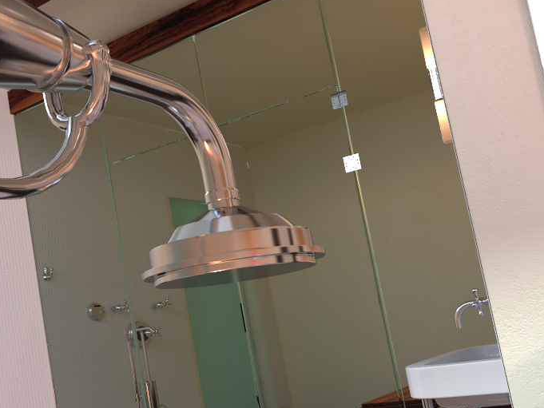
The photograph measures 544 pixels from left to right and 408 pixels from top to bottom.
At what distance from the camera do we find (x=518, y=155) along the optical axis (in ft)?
5.27

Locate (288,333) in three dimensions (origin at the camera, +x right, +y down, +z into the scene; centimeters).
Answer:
(7, 57, 309)

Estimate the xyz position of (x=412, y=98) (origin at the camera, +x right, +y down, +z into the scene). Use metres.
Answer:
(0.56, -0.42, 2.88)

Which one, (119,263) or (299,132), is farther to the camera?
(119,263)

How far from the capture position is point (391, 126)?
9.56ft

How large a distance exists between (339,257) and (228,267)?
2.76 m

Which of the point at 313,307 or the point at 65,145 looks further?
the point at 313,307

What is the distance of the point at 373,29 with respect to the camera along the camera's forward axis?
9.88ft

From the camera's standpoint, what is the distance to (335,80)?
3085mm

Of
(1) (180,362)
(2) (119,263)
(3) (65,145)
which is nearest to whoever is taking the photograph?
(3) (65,145)

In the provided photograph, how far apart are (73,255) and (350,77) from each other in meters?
1.81

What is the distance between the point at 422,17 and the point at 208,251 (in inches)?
111

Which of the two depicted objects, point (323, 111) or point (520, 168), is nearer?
point (520, 168)

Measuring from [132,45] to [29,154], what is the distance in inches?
36.7

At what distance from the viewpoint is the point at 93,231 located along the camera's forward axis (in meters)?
3.77

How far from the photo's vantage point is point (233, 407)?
3.22 m

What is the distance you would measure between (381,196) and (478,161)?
4.10 ft

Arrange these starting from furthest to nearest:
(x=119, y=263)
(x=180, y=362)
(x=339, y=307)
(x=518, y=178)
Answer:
(x=119, y=263) → (x=180, y=362) → (x=339, y=307) → (x=518, y=178)

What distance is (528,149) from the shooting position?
1598 millimetres

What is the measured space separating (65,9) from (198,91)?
73 centimetres

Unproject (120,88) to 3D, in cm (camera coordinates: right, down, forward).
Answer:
(-5, -4, 25)

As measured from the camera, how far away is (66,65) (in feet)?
0.71

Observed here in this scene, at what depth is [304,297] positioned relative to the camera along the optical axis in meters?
3.05
